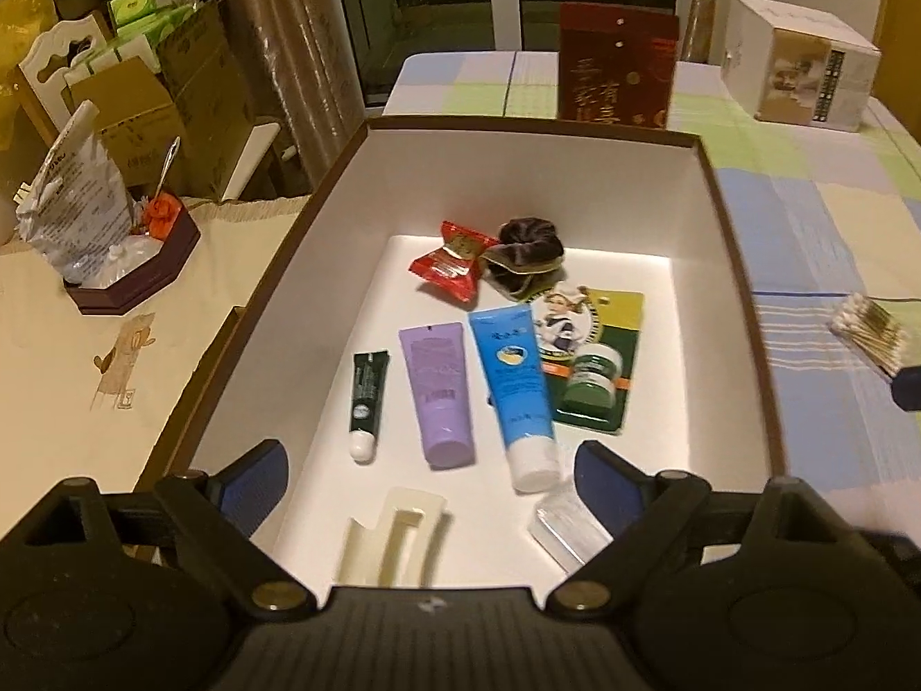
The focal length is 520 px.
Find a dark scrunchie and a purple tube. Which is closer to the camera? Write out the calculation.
Dark scrunchie: pixel (527, 258), depth ≈ 36.3 cm
Purple tube: pixel (440, 393), depth ≈ 31.0 cm
Comparison: 31.0 < 36.3
Closer to the camera: purple tube
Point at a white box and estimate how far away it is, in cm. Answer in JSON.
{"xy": [797, 64], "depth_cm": 45.1}
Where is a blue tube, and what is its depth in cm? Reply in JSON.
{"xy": [517, 393], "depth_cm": 31.1}
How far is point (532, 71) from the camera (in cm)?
63.7
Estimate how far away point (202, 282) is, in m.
0.866
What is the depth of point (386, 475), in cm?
30.6
